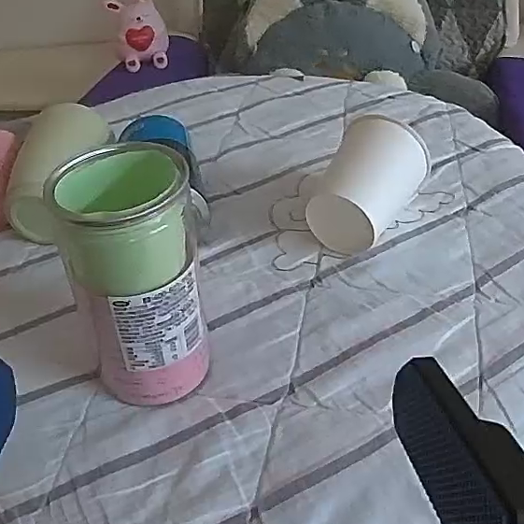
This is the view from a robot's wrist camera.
check: width of the white cup seen at (366, 182) < 4cm?
Nope
Which of the desk seen at (314, 368) and the white cup seen at (366, 182) is at the front, depth-wise?
desk
Distance from the desk seen at (314, 368) to the white cup seen at (366, 182) (cm)? Just the number.
13.0
